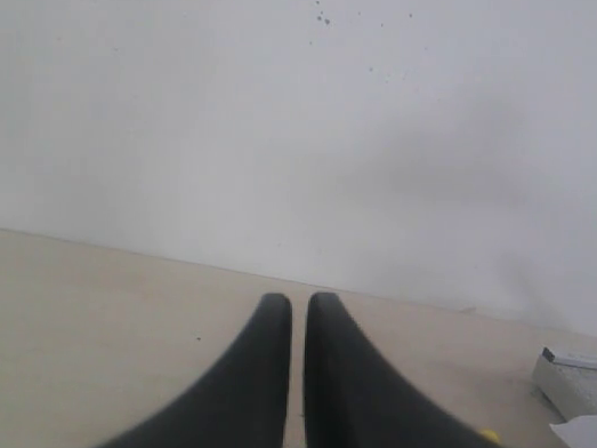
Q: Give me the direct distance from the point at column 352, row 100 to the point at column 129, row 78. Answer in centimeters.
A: 25.7cm
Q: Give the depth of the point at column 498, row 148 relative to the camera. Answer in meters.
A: The camera is 0.674m from the point at column 498, row 148.
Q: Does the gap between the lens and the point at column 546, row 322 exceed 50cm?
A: yep
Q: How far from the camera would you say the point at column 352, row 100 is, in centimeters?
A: I'd estimate 64.1cm.
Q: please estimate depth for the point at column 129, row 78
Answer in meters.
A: Looks like 0.624m.
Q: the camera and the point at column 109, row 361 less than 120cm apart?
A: yep
